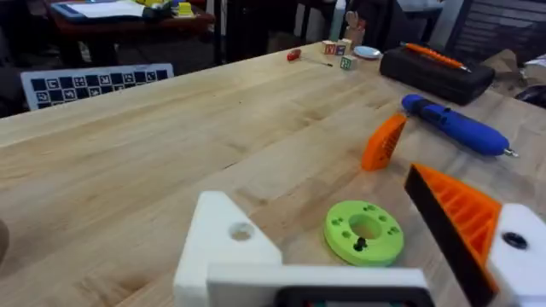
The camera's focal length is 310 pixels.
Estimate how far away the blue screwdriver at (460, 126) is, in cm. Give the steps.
Real span ≈ 4.2 cm
Edge pixels: (455, 138), (465, 116)
Apparent span = √((465 − 455)² + (138 − 116)²) = 24 px
Distance = focal length × real span ÷ apparent span = 310 × 4.2 ÷ 24 = 54.2 cm
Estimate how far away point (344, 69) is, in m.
0.823
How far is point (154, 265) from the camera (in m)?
0.312
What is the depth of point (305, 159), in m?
0.482
